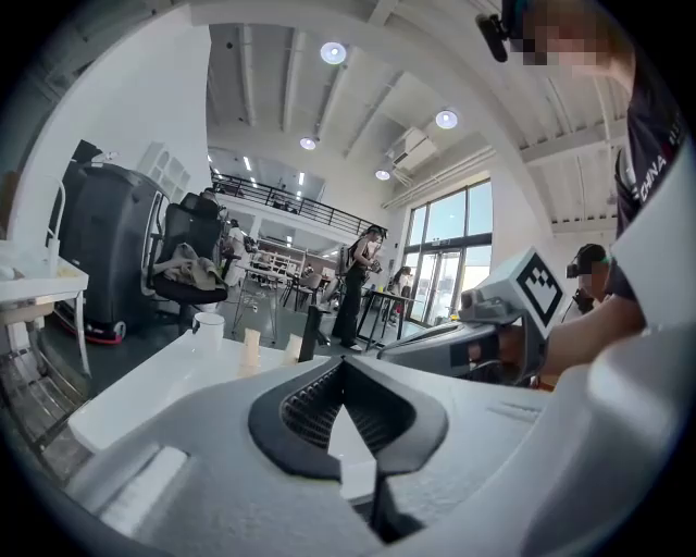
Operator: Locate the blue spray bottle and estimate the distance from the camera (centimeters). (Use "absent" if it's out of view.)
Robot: absent
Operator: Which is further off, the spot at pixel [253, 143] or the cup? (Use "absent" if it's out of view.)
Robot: the spot at pixel [253, 143]
